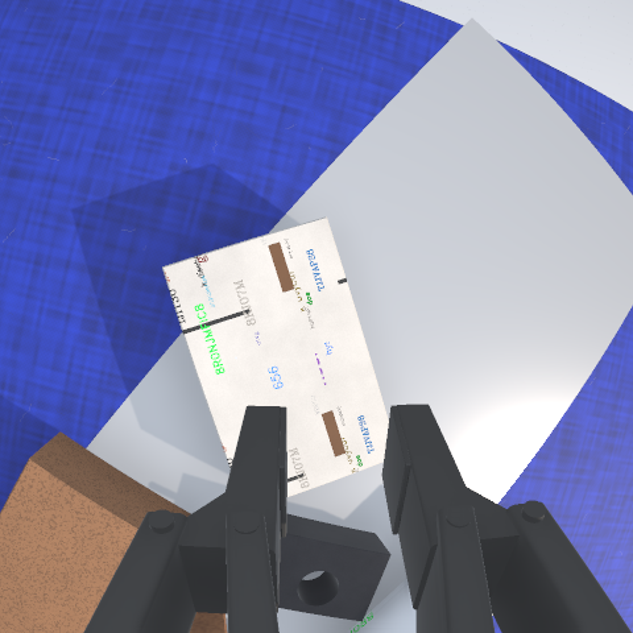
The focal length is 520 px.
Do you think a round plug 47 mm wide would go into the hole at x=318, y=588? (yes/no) No.
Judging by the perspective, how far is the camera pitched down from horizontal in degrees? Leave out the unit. 79
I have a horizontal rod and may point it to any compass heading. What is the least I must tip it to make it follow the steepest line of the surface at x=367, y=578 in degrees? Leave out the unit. 0
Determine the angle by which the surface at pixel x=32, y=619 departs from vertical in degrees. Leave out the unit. 90
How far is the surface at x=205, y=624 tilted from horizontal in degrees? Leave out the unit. 90
